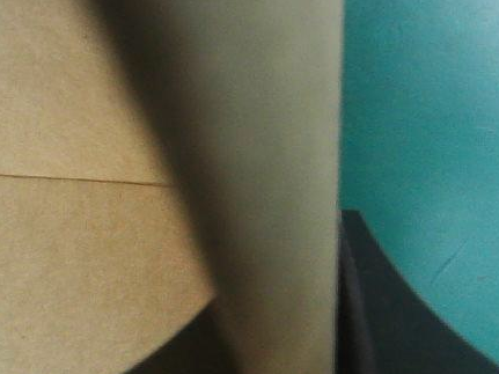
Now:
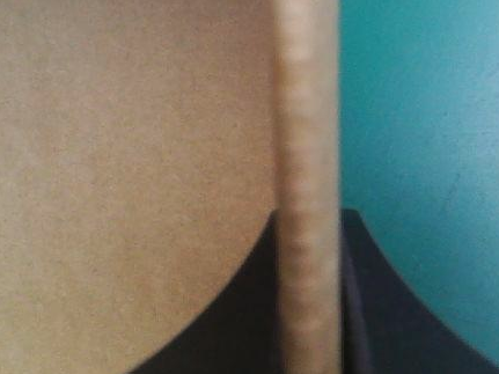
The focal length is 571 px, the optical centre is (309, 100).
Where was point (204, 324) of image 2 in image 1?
on the gripper
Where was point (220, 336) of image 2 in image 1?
on the gripper
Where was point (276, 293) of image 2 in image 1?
on the gripper
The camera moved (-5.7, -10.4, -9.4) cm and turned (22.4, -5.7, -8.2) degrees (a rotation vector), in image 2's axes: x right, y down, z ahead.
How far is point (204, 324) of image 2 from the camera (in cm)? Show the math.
In image 1: it moves with the camera, so can't triangulate
Depth by eye ≈ 7.7 cm
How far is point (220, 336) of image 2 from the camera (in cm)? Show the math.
In image 1: it moves with the camera, so can't triangulate
Depth by eye ≈ 7.4 cm
